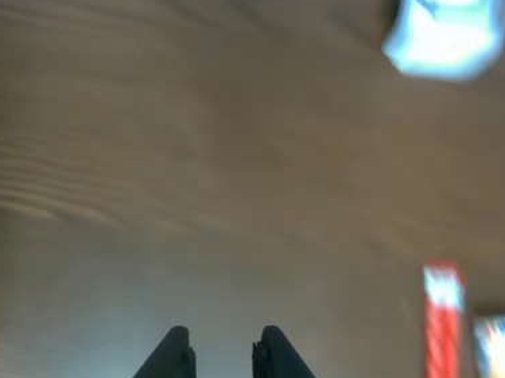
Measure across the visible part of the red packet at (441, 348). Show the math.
True span ≈ 3.5 cm
Edges: (426, 348), (460, 349)
Apparent span = √((460 − 426)² + (349 − 348)²) = 34 px
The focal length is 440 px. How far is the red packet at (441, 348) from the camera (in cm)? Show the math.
Depth = focal length × true span / apparent span = 440 × 3.5 / 34 = 45.3 cm
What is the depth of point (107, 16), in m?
0.454
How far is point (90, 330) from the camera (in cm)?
41.4
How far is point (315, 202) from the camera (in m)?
0.443
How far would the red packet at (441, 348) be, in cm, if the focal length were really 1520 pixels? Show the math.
Depth = focal length × true span / apparent span = 1520 × 3.5 / 34 = 156.5 cm
